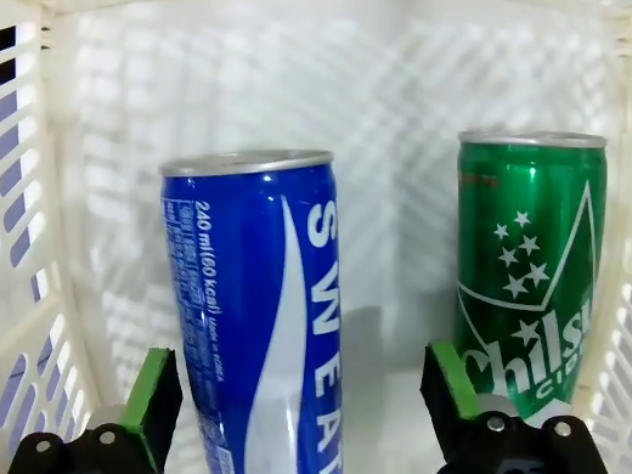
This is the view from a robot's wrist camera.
The picture puts the point at (346, 348) at a depth of 17cm.
In this photo, of the point at (315, 29) and the point at (370, 449), the one closer to the camera is the point at (315, 29).
The distance from the camera to the point at (428, 171) is 16cm.
